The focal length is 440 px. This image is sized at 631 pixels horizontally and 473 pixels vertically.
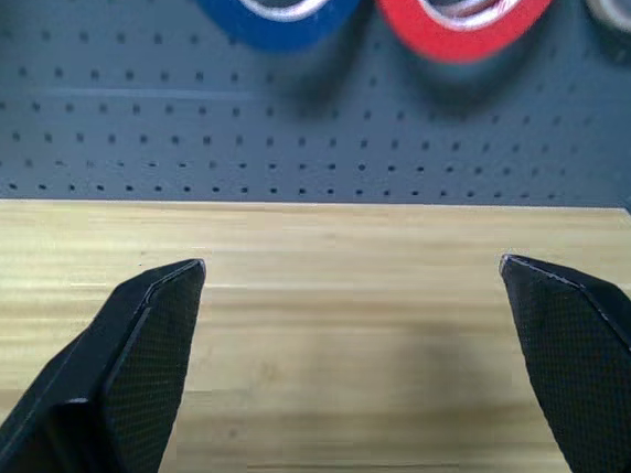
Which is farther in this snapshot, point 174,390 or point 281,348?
point 281,348

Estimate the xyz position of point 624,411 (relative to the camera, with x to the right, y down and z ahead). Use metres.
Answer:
(0.046, 0.026, 0.063)

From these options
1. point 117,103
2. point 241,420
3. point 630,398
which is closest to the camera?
point 630,398

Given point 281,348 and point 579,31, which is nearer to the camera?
point 281,348

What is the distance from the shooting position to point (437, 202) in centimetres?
39.0

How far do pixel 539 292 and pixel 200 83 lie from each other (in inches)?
11.42

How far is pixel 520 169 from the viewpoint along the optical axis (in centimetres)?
37.4

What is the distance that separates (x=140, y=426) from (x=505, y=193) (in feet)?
1.256

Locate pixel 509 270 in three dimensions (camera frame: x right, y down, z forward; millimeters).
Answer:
(45, 8, 102)

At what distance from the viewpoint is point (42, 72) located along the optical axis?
0.309 m

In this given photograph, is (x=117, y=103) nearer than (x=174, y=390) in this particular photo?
No

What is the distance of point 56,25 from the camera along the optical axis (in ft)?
0.948

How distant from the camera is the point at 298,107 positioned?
0.329m

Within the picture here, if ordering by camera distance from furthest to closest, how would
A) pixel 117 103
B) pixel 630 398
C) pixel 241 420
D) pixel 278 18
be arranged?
pixel 117 103 → pixel 278 18 → pixel 241 420 → pixel 630 398

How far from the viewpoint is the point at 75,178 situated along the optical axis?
0.366 metres

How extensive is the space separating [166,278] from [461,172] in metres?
0.336

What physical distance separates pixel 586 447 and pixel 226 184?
0.334m

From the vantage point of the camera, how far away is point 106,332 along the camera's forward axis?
0.066 meters

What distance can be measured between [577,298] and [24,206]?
396 mm

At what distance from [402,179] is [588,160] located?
161 millimetres

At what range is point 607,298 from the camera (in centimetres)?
7.2

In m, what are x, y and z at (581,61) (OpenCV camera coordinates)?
(0.194, -0.128, 0.317)

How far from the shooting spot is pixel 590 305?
7.2 cm
